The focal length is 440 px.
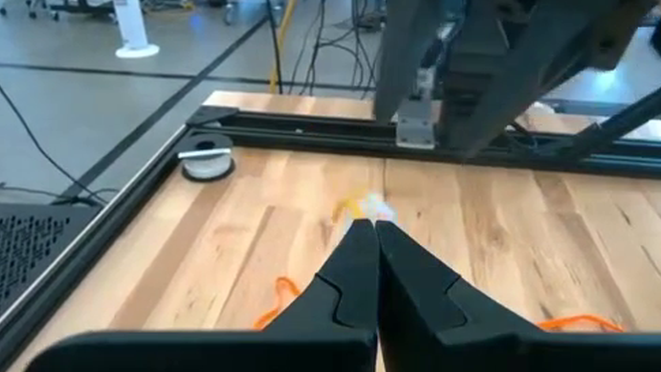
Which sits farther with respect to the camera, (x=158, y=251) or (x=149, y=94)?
(x=149, y=94)

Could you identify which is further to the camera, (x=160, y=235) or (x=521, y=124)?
(x=521, y=124)

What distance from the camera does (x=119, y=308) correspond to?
1.282 feet

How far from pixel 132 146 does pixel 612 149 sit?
6.749 ft

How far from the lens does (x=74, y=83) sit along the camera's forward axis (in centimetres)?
280.6

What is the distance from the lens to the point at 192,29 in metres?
3.859

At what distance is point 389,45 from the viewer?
15.8cm

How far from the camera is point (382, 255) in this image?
3.40 inches

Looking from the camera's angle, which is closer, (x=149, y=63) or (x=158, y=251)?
(x=158, y=251)

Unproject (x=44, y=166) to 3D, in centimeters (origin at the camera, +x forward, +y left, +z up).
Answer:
(199.7, 129.4, 8.7)

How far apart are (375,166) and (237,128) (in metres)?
0.207

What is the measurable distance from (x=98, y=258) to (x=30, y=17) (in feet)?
15.752

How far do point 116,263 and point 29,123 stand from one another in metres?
2.414

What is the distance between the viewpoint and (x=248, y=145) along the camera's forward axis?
61.7cm

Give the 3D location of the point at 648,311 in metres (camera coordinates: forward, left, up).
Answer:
(0.384, -0.278, -0.110)

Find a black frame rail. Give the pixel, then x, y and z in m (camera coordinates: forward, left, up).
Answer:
[551, 151], at (0.565, -0.286, 0.044)

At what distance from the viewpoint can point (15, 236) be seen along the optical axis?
2.281ft

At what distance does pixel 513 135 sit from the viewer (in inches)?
23.62
